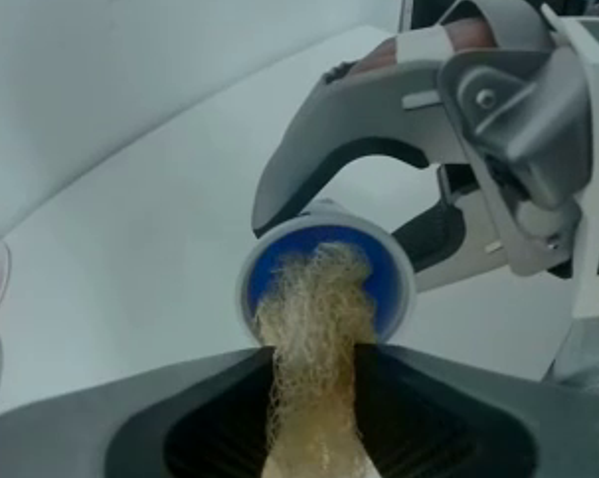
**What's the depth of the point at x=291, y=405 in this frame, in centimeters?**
9

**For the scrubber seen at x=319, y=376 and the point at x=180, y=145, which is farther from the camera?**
point at x=180, y=145

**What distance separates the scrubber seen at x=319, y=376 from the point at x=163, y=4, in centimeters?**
49

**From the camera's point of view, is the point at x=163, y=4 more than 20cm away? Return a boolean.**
true

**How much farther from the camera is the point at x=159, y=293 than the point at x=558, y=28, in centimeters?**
27

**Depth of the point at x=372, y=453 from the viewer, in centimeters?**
9

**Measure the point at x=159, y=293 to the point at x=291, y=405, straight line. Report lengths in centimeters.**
29

